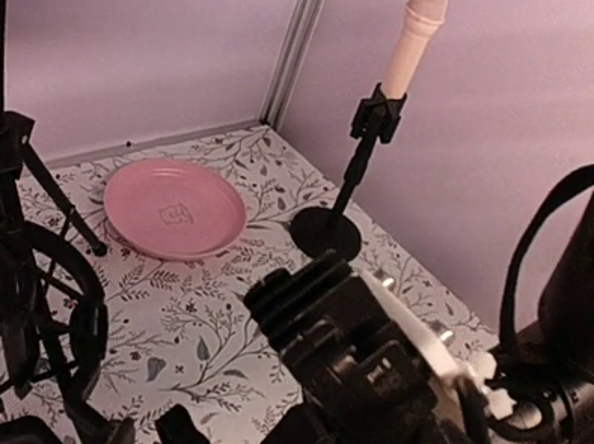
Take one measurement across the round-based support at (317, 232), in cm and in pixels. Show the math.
Physical span: about 11.0 cm
Opposite edges: (289, 230), (360, 236)
Span in pixels = sqrt((360 - 289)^2 + (236 - 230)^2) = 71 px
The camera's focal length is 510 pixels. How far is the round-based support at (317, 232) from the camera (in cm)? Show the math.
Depth = focal length * physical span / span in pixels = 510 * 11.0 / 71 = 79.0 cm
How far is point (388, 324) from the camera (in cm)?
10.4
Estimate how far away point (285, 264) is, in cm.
69.7
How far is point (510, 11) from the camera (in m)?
0.630
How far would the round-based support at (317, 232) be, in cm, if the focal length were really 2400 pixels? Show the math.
Depth = focal length * physical span / span in pixels = 2400 * 11.0 / 71 = 371.8 cm
